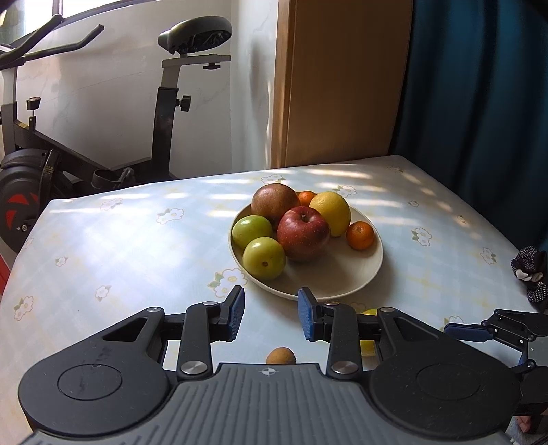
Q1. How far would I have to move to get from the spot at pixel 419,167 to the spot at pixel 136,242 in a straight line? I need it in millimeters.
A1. 700 millimeters.

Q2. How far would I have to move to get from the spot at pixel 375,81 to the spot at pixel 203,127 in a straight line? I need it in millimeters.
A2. 744 millimeters.

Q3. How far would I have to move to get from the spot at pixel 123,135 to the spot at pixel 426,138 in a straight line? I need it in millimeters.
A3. 1082 millimeters.

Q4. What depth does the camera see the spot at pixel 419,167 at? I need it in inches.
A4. 24.3 inches.

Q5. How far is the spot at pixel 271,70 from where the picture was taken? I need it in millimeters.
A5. 503 millimeters.

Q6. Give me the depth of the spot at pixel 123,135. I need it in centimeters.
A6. 87.9 centimeters.

